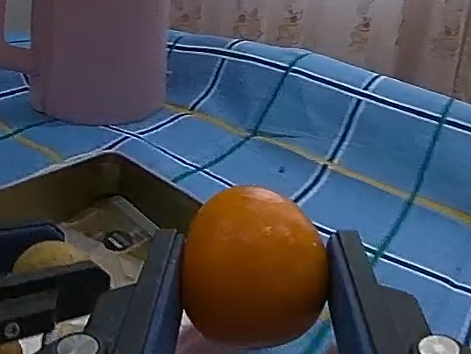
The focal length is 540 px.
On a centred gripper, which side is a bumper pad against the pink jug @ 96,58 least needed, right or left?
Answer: right
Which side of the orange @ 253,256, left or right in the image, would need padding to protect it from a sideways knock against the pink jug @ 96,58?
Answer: left
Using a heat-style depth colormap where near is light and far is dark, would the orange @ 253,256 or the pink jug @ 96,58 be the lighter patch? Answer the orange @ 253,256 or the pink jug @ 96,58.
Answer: the orange
